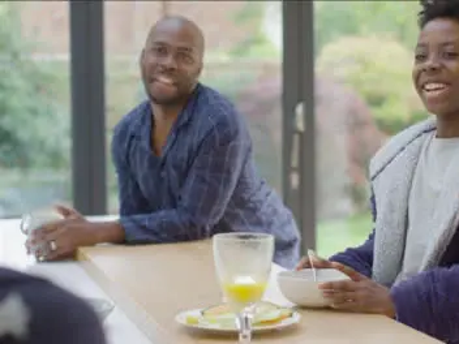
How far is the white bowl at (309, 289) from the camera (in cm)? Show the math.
Opposite edges: (276, 278), (349, 278)
Actual size across the view: about 12.4 cm
Size in the image = 349 - 276 = 73 px
Focal length: about 1440 px
Depth = focal length * actual size / size in the image = 1440 * 12.4 / 73 = 244.6 cm
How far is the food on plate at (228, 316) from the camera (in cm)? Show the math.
Opposite edges: (181, 317), (293, 313)
Actual size across the view: about 18.1 cm
Size in the image = sqrt((293 - 181)^2 + (317 - 313)^2) = 112 px
Depth = focal length * actual size / size in the image = 1440 * 18.1 / 112 = 232.7 cm
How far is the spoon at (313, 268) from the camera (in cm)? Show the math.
Opposite edges: (309, 249), (316, 281)
Actual size across the view: about 6.0 cm
Size in the image = sqrt((316 - 309)^2 + (281 - 249)^2) = 33 px
Depth = focal length * actual size / size in the image = 1440 * 6.0 / 33 = 261.8 cm
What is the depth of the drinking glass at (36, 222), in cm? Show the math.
Opposite edges: (42, 209), (42, 261)
Actual size across the view: about 11.1 cm
Size in the image = 261 - 209 = 52 px
Depth = focal length * actual size / size in the image = 1440 * 11.1 / 52 = 307.4 cm
